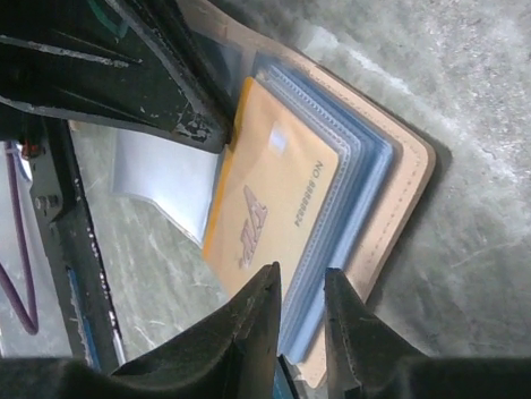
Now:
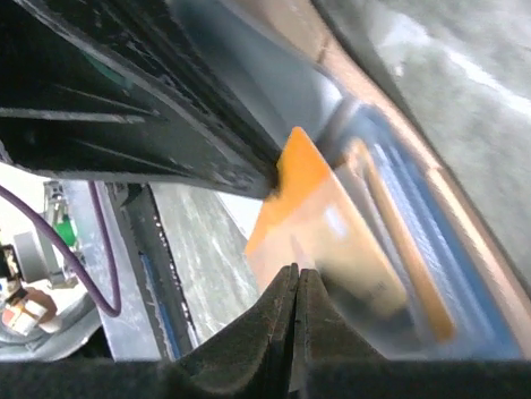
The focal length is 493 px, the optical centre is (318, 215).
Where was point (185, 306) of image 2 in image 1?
[112, 314]
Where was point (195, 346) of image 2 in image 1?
[119, 355]
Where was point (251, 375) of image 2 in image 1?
on the gripper
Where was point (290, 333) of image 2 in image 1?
on the gripper
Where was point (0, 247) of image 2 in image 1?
out of view
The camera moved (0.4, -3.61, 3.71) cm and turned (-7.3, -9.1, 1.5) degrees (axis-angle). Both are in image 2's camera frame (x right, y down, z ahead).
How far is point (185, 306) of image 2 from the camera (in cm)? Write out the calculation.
In image 1: (112, 314)
Lens distortion: small
Corrected for the turn = (112, 314) rotated by (7.3, 9.1, -1.5) degrees = (203, 251)
Shift in y = 251 − 306 = -55 px
Pixels from centre = 251 − 215 = 36 px
Depth = (focal length × move down − pixels from centre × move ahead) ÷ shift = (493 × (-3.61) − 36 × 3.71) ÷ (-55) = (-1779.73 − 133.56) ÷ (-55) = -1913.29 ÷ (-55) = 34.8 cm
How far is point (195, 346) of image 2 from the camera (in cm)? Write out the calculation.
In image 1: (119, 355)
Lens distortion: small
Corrected for the turn = (119, 355) rotated by (7.3, 9.1, -1.5) degrees = (212, 288)
Shift in y = 288 − 346 = -58 px
Pixels from centre = 288 − 215 = 73 px
Depth = (focal length × move down − pixels from centre × move ahead) ÷ shift = (493 × (-3.61) − 73 × 3.71) ÷ (-58) = (-1779.73 − 270.83) ÷ (-58) = -2050.56 ÷ (-58) = 35.4 cm
